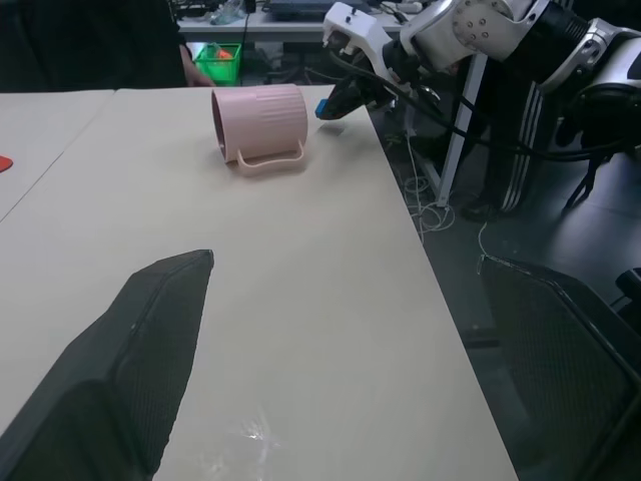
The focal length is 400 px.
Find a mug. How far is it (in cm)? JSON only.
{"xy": [258, 120], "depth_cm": 41.8}
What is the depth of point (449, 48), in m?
0.382
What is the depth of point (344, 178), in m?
0.432
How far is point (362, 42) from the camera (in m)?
0.423
